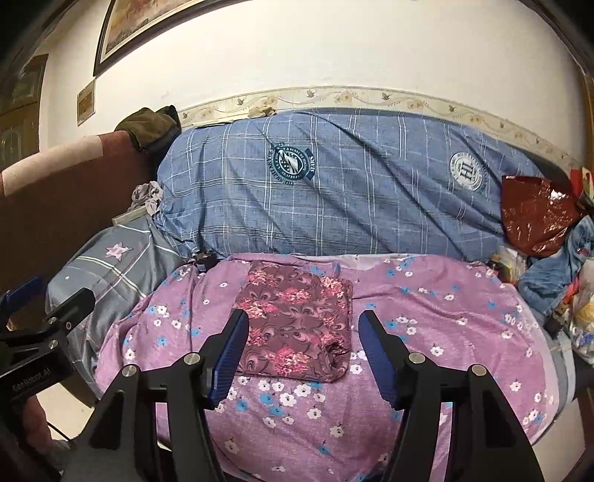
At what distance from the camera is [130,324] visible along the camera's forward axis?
386 millimetres

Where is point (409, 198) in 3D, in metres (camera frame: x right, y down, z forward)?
(0.301, -0.154, 0.568)

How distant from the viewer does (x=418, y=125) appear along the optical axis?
0.555 metres

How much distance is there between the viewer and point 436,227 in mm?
561

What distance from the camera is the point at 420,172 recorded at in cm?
52.8

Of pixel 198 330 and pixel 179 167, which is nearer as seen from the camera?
pixel 198 330

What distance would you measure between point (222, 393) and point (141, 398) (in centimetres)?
3.1

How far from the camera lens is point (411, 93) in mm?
663

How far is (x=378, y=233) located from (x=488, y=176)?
0.442m

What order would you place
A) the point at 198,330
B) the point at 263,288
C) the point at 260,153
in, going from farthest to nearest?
1. the point at 260,153
2. the point at 263,288
3. the point at 198,330

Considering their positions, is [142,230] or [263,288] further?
[142,230]

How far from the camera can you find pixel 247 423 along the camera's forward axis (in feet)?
0.855

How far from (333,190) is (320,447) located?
578 mm

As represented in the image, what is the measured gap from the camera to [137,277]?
1.642 ft

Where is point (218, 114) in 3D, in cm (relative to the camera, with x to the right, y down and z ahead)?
(-36.2, -60.8, 81.2)

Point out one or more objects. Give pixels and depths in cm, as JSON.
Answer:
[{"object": "folded maroon floral garment", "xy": [297, 326], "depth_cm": 38.5}, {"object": "purple flowered blanket", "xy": [427, 334], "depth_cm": 37.0}]

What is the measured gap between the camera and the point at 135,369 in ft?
0.197

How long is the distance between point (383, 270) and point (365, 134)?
1.274ft
